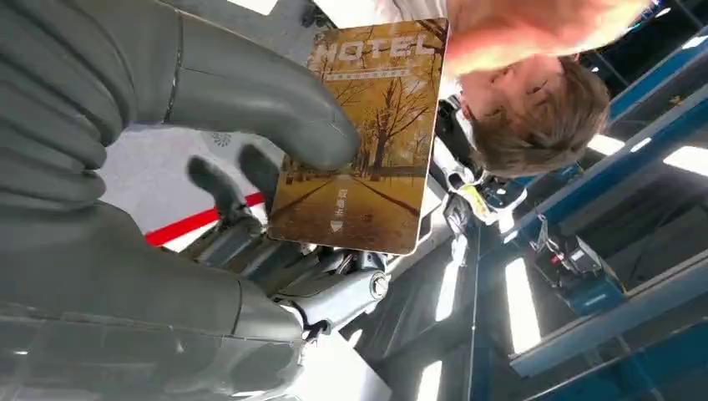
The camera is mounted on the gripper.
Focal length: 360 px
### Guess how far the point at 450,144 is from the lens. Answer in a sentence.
From the look of it, the point at 450,144 is 1.87 m from the camera.

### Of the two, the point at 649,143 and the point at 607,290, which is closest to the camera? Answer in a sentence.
Of the point at 649,143 and the point at 607,290, the shallower in depth is the point at 607,290.

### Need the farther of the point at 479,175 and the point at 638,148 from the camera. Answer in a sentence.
Of the point at 479,175 and the point at 638,148, the one with the larger depth is the point at 638,148.

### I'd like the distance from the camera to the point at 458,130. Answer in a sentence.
The distance from the camera to the point at 458,130 is 1.87 m.

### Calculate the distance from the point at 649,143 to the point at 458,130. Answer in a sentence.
The vector from the point at 649,143 to the point at 458,130 has a length of 2.38 m.

